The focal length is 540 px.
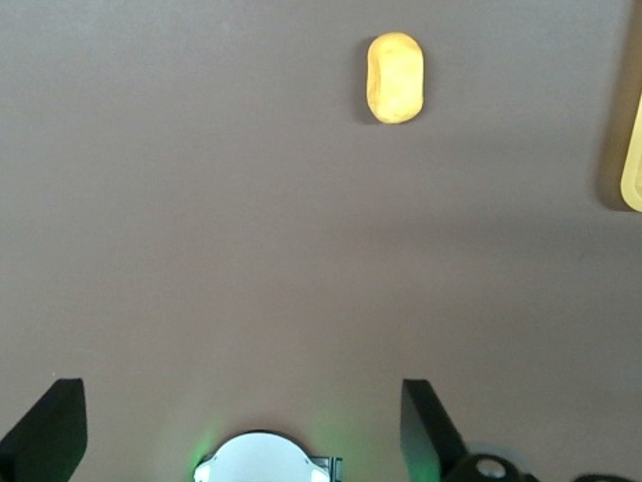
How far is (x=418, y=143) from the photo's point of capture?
0.611 m

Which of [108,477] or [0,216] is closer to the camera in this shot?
[0,216]

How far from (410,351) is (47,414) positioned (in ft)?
1.984

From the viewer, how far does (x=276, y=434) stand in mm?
739

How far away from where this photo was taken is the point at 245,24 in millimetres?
566

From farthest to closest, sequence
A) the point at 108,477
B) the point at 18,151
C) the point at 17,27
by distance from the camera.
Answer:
the point at 108,477, the point at 18,151, the point at 17,27

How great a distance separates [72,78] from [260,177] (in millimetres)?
244

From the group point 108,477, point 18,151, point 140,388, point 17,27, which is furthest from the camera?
point 108,477

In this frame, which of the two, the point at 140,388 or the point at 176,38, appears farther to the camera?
the point at 140,388

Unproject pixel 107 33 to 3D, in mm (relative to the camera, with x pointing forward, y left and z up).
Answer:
(566, 238, 230)

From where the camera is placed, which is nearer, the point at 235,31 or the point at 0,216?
the point at 235,31

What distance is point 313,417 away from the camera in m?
0.729

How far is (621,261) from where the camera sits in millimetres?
657

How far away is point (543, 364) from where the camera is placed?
2.305 ft

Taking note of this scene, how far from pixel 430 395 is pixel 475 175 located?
51.4 centimetres

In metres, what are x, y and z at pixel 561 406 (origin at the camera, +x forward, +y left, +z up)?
(0.722, -0.306, -0.211)

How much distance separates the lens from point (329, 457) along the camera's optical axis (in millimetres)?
751

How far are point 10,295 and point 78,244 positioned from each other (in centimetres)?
12.4

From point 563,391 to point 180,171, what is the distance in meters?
0.554

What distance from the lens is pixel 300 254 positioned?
65.3 cm

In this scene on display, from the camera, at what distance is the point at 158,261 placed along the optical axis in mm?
655

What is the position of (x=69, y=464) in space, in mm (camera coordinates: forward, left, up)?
(140, 67, -59)

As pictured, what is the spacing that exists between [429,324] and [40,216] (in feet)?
1.642
